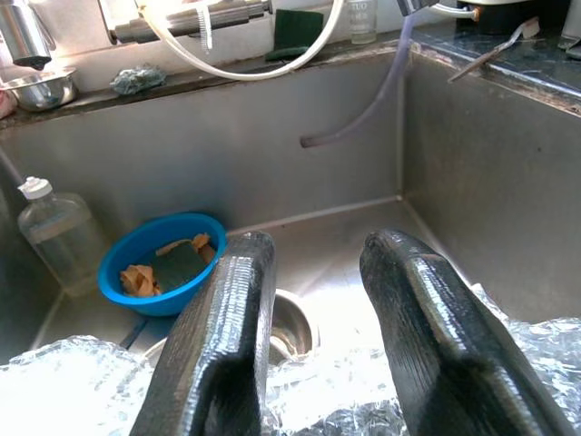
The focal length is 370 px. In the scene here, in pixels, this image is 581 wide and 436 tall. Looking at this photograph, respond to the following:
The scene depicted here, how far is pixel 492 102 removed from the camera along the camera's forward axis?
301 millimetres

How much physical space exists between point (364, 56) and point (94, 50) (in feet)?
1.089

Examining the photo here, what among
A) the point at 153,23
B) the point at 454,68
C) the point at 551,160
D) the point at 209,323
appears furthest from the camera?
the point at 153,23

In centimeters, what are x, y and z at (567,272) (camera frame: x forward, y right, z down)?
(26.5, 20.3, 4.0)

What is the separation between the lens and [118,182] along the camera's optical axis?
479mm

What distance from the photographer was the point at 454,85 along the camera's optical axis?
0.351 meters

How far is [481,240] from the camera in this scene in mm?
364

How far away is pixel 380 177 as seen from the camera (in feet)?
1.729

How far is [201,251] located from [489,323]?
461 mm

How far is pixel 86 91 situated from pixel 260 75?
22.9cm

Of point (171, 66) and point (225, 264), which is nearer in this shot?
point (225, 264)

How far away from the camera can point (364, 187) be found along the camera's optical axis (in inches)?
20.93

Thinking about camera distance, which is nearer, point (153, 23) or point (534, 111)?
point (534, 111)

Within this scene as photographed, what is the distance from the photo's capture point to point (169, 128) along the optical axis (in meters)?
0.452

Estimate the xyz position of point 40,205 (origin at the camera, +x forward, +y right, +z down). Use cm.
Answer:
(42.2, -29.7, -1.5)

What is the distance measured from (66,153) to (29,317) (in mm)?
201

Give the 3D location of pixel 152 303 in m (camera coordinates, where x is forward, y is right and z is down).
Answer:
(0.397, -0.154, 0.094)

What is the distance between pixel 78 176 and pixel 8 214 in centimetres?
8.7

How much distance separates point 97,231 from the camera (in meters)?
0.481

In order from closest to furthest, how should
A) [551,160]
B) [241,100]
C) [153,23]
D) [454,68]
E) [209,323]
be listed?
[209,323] < [551,160] < [454,68] < [153,23] < [241,100]

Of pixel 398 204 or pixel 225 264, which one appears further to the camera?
pixel 398 204

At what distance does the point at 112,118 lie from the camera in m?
0.435

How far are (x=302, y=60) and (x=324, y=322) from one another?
0.302 metres
